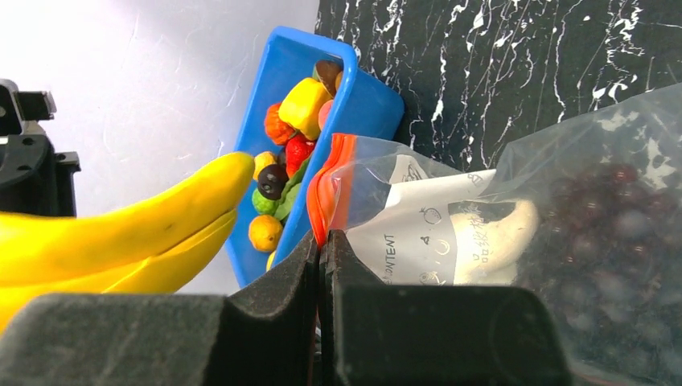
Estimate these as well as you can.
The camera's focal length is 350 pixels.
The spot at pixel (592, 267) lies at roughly 271 millimetres from the camera.
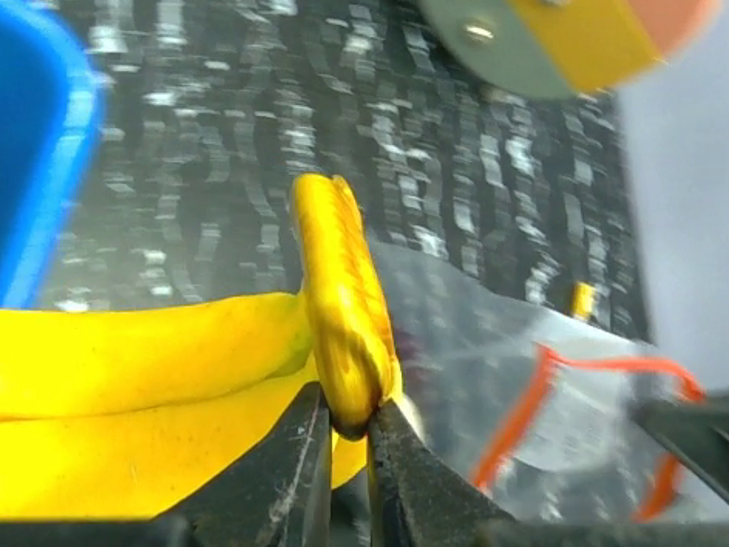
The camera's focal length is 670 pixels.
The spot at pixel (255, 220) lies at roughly 487 millimetres from the camera.
